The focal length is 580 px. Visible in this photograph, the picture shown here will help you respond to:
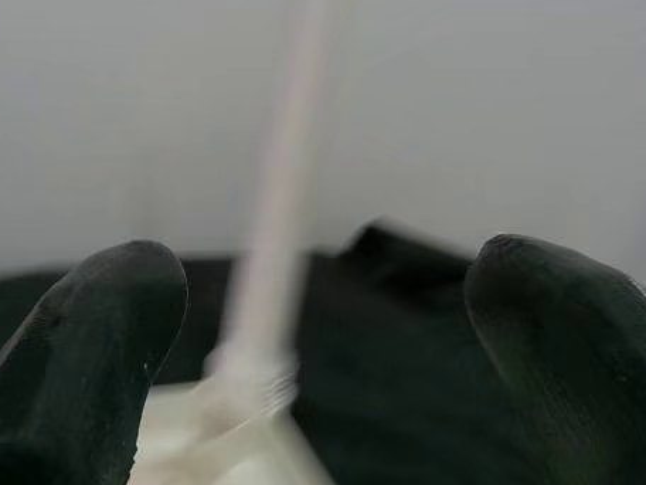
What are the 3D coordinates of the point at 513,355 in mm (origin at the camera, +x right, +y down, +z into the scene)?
(28, 17, 89)

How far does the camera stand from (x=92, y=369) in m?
0.063

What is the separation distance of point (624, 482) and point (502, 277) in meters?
0.035

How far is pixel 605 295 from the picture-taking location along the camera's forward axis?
0.075 meters

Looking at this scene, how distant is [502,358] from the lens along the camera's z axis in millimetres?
92

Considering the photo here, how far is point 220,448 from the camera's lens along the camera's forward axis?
0.320m

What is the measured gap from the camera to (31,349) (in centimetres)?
6.3

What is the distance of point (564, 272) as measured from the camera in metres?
0.081

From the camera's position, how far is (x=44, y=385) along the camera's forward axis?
59 mm

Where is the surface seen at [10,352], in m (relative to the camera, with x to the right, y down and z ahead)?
(-0.035, 0.012, 0.063)

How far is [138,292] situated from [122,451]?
0.068 ft

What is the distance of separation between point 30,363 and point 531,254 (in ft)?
0.228

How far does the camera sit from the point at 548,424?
0.260 ft

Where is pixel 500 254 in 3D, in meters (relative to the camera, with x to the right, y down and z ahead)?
(0.028, 0.002, 0.095)

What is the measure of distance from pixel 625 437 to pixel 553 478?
16 millimetres

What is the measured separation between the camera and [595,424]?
70 mm

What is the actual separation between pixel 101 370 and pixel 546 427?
0.058 meters
